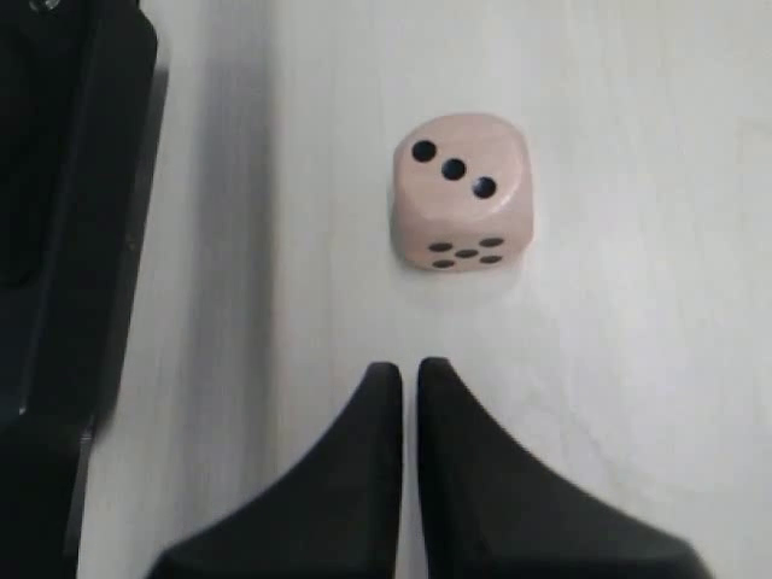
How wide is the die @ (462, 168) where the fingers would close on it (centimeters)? roughly 3.0cm
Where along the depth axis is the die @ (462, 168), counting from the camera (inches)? roughly 5.2in
